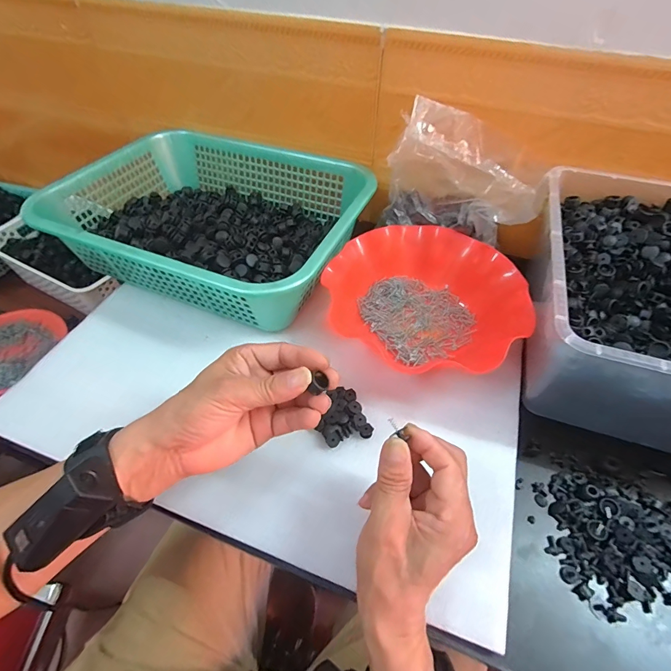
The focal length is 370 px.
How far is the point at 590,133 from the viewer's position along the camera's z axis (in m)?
0.432

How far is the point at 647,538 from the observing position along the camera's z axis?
32.2 cm

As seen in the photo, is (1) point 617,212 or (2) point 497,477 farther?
(1) point 617,212

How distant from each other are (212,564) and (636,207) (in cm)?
63.6

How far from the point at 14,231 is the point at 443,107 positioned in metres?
0.856

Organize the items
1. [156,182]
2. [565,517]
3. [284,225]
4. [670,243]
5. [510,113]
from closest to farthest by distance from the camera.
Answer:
[565,517]
[670,243]
[510,113]
[284,225]
[156,182]

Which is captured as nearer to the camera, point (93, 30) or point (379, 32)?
point (379, 32)

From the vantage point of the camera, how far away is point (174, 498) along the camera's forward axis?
1.065 ft

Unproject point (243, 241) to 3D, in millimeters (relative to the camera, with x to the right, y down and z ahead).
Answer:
(-115, -118, 465)

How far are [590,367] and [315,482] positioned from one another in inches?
10.25

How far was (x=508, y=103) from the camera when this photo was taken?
441 mm

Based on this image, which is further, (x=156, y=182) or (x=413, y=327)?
(x=156, y=182)

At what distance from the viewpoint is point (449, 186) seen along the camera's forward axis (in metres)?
0.515

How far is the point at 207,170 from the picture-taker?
62.8cm

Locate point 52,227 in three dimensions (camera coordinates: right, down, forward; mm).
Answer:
(-322, -123, 423)

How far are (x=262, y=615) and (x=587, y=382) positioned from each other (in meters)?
0.446

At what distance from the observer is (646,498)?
13.63 inches

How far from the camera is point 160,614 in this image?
1.248ft

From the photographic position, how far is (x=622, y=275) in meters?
0.401

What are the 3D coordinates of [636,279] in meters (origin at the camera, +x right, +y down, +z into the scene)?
(0.320, -0.059, 0.396)

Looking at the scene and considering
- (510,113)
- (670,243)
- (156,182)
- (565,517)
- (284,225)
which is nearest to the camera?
(565,517)

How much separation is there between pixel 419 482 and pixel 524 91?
446mm

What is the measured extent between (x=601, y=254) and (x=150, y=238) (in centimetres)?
52.9
